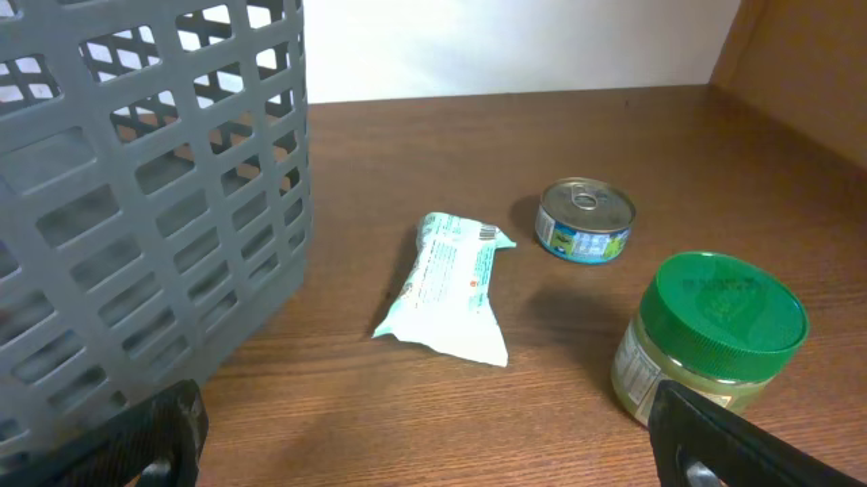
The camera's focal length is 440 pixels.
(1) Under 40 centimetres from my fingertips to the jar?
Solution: yes
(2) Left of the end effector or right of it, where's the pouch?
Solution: right
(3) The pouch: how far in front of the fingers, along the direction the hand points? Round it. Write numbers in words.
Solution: seventeen centimetres
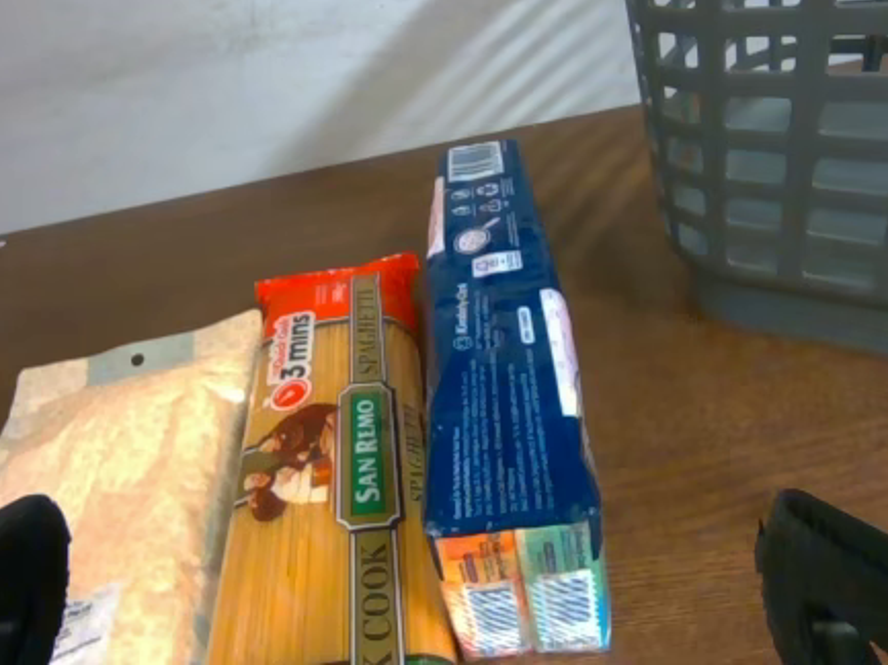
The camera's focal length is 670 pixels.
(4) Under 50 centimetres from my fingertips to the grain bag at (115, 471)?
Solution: yes
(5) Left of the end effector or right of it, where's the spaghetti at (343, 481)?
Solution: left
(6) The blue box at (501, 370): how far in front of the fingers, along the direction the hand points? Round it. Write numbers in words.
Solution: thirteen centimetres
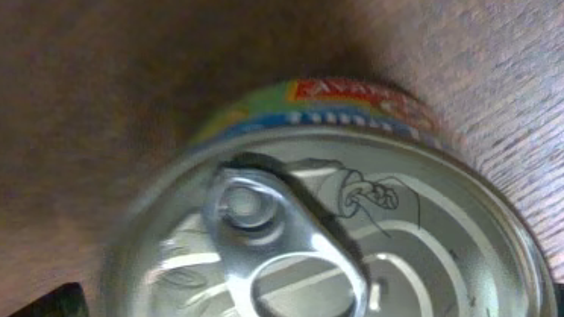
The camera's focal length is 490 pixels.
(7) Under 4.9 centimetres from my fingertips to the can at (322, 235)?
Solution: yes
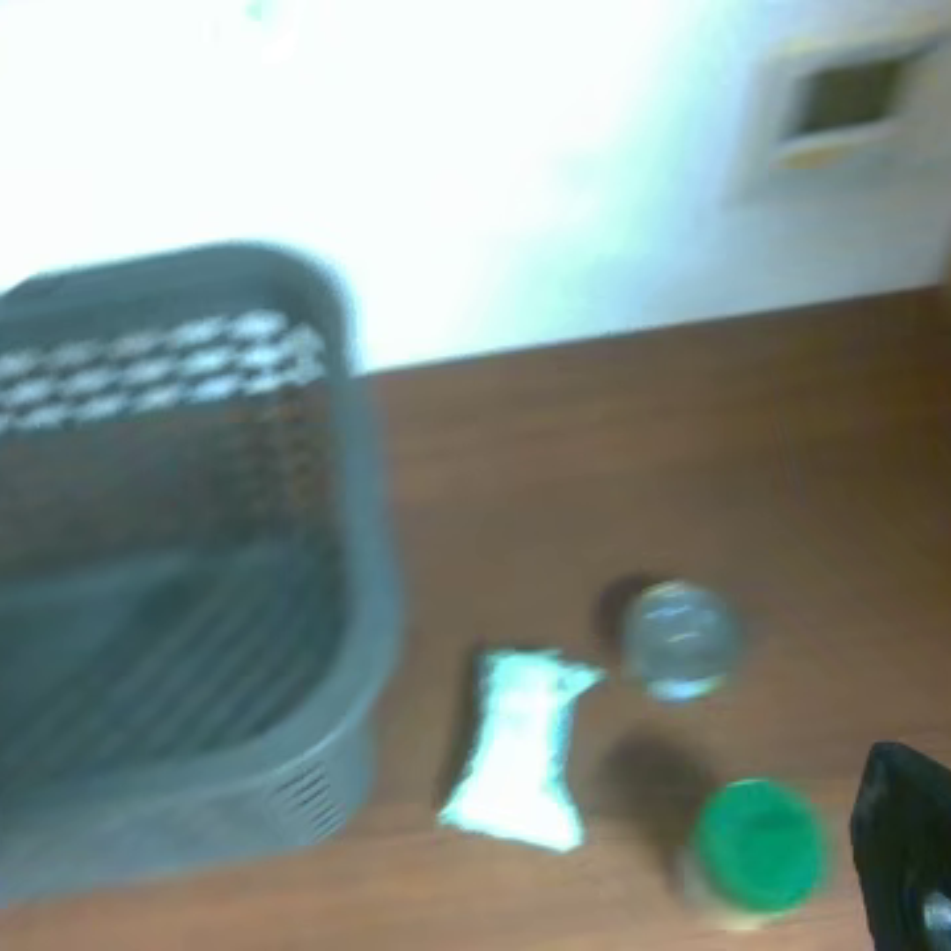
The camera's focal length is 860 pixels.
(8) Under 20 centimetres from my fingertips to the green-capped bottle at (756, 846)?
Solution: no
